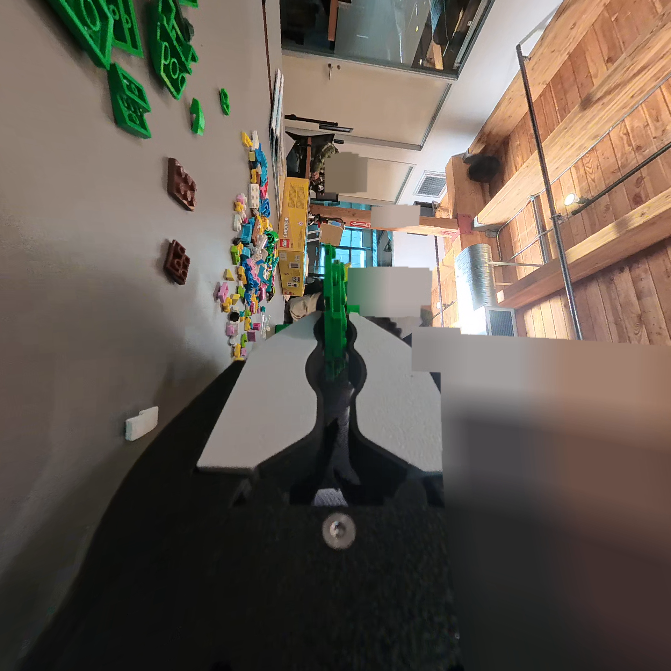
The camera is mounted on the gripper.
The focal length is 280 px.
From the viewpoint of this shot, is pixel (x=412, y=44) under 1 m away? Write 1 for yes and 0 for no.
0
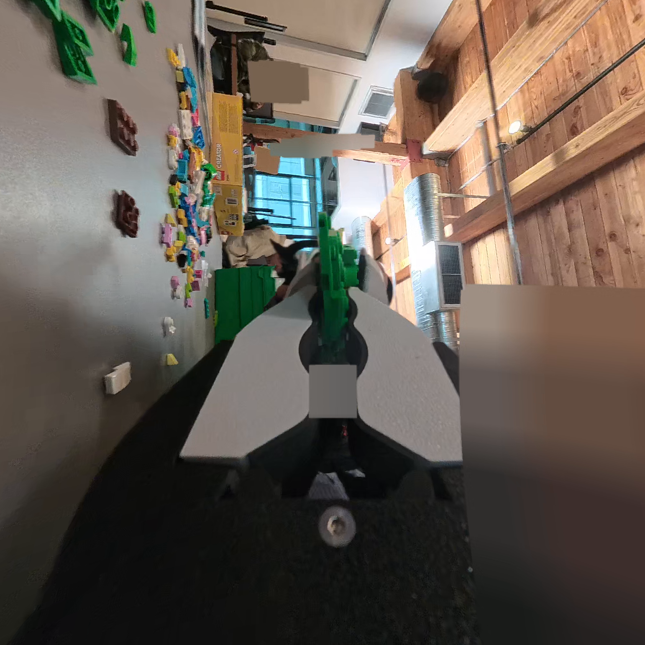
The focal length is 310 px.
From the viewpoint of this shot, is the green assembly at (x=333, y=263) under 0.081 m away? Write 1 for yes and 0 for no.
0
